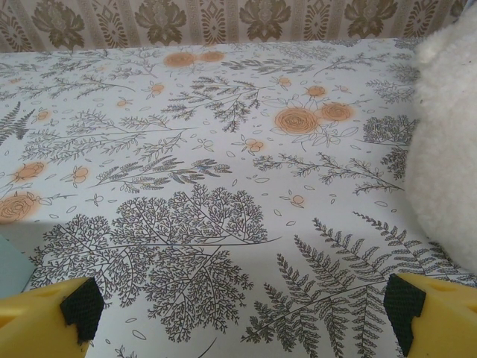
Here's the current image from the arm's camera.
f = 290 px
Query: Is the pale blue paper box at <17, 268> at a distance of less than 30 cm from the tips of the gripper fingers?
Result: yes
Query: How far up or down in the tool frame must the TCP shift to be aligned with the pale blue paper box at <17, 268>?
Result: down 4.7 cm
